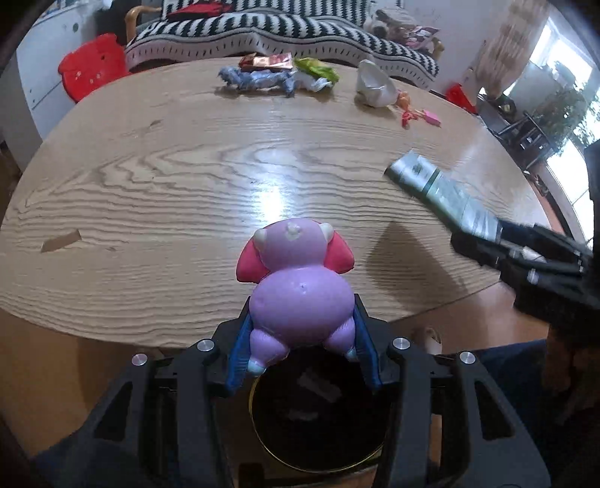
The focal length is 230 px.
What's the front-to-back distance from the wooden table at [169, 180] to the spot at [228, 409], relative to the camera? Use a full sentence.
Along the viewing axis, the spot at [228, 409] lies beyond the wooden table at [169, 180] by 246 millimeters.
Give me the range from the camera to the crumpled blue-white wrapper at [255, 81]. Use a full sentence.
Seen from the camera, the crumpled blue-white wrapper at [255, 81] lies at a depth of 265 millimeters.
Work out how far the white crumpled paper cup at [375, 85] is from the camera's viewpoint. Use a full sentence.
The distance between the lens and the white crumpled paper cup at [375, 85] is 283 millimeters.
